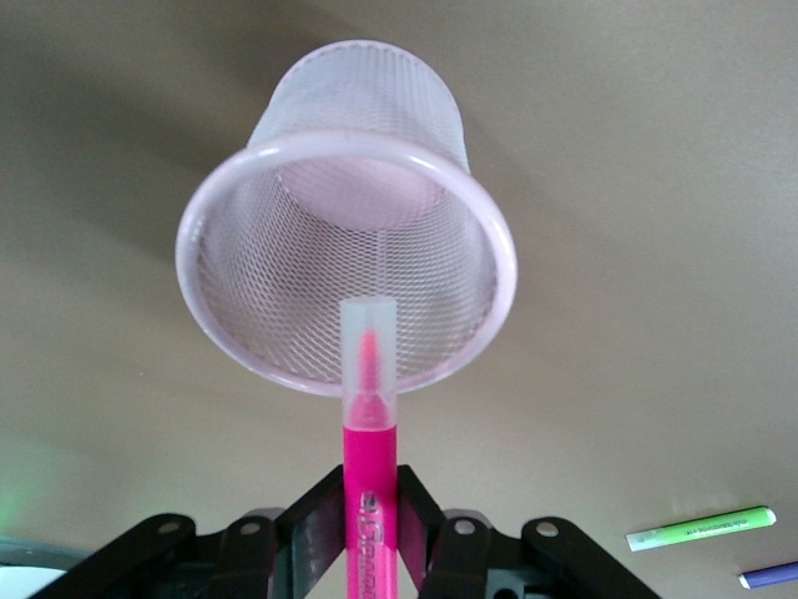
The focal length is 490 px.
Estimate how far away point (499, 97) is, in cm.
19.1
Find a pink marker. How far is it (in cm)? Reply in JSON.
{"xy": [367, 317], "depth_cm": 12.8}
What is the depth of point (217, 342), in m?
0.14
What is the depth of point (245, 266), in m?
0.16
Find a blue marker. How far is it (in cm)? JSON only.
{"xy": [763, 579], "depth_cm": 55.0}
